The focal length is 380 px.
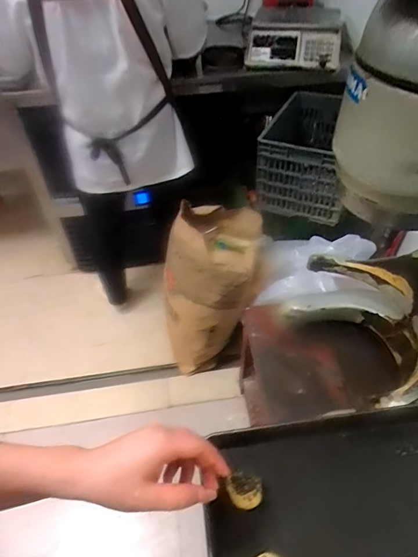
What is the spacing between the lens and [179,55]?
1.20m

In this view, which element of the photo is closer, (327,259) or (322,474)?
(322,474)

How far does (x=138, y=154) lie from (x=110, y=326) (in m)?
0.84

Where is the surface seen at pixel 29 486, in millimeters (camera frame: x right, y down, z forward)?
(-155, 179, 325)

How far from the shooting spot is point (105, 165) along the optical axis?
1143mm

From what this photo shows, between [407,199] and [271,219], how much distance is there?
0.91m

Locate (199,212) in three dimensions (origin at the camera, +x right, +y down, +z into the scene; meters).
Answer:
(-0.033, -0.226, 1.295)

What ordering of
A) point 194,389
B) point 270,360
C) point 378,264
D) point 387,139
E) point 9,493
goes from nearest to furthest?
point 9,493 → point 387,139 → point 378,264 → point 270,360 → point 194,389

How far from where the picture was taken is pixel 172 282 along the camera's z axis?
1.32 meters

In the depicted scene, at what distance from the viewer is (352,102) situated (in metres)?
0.48

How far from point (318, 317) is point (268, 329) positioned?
0.14m

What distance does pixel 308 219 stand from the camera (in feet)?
4.38

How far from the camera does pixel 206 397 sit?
4.660 ft

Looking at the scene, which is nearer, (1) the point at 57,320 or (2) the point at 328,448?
(2) the point at 328,448

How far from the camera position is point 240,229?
4.334 ft

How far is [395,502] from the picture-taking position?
474mm

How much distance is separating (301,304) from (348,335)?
150 millimetres

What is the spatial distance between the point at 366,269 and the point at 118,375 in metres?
0.98

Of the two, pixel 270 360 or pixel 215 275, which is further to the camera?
pixel 215 275

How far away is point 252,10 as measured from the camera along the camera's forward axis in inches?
83.69

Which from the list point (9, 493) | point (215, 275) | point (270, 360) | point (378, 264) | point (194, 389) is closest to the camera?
point (9, 493)

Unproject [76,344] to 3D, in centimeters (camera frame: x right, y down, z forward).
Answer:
(-58.2, 29.0, 166.4)

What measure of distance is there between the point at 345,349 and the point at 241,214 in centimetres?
57.5
